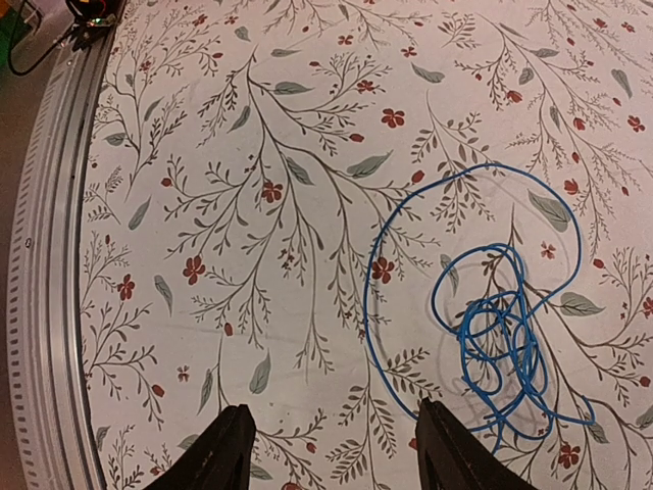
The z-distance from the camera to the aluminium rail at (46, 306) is 241 mm.
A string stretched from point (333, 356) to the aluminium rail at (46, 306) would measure 264 mm.
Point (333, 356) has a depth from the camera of 188 mm.
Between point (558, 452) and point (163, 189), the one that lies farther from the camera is point (163, 189).
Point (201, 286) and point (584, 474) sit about 271 mm from each other.
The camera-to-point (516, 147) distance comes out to 201 mm.
